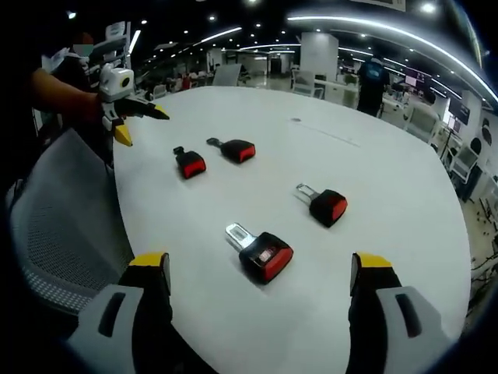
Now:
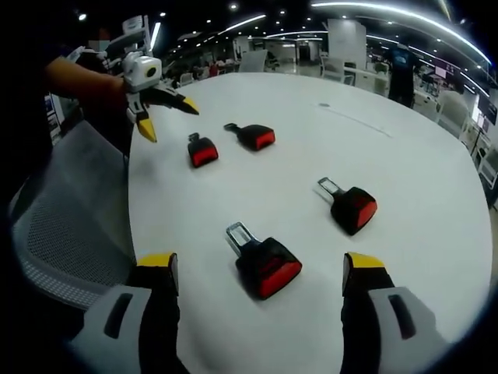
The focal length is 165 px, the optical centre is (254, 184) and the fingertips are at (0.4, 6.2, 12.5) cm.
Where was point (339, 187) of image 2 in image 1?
[314, 190]
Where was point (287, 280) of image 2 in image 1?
[283, 264]
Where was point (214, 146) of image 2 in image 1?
[202, 159]
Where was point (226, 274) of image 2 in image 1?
[229, 266]
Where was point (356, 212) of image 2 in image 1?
[330, 209]
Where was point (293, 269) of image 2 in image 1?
[287, 255]
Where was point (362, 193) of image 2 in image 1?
[334, 194]
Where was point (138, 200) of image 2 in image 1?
[133, 208]
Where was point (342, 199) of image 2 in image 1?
[318, 200]
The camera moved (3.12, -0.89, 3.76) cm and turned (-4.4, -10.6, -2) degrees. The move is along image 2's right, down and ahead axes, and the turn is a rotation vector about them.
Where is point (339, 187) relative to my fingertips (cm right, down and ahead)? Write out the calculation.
Match in image 1: (314, 190)
Lens distortion: too large to triangulate
Estimated depth: about 21.7 cm
Right of the camera: about 12.5 cm
Down from the camera: about 0.4 cm
Offset = (right, down, depth) - fingertips = (12.5, 0.4, 21.7) - (0.4, 6.2, 12.5) = (12.1, -5.8, 9.2) cm
Would closing now pinch that exact spot? no
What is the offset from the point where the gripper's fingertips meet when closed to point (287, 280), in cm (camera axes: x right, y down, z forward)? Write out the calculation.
Match in image 1: (283, 264)
Lens distortion: too large to triangulate
Estimated depth: about 13.1 cm
Right of the camera: about 3.1 cm
Down from the camera: about 8.8 cm
Offset = (right, down, depth) - fingertips = (3.1, 8.8, 13.1) - (0.4, 6.2, 12.5) = (2.7, 2.6, 0.6) cm
Would closing now pinch that exact spot? no
